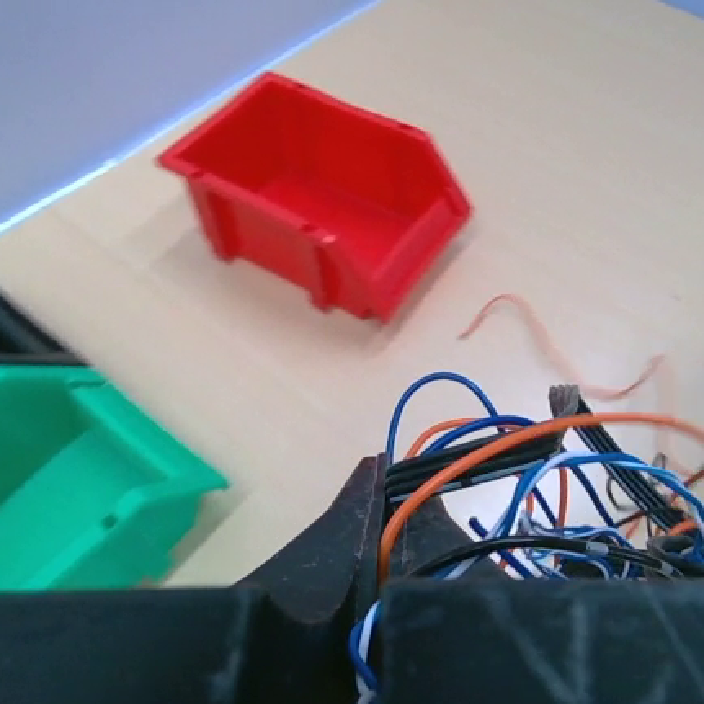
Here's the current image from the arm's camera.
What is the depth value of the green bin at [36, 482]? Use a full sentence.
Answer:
In this image, the depth of the green bin at [36, 482] is roughly 37.7 cm.
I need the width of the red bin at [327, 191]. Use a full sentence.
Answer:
The width across the red bin at [327, 191] works out to 12.7 cm.
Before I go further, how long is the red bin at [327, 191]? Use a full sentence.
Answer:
At full length, the red bin at [327, 191] measures close to 18.6 cm.
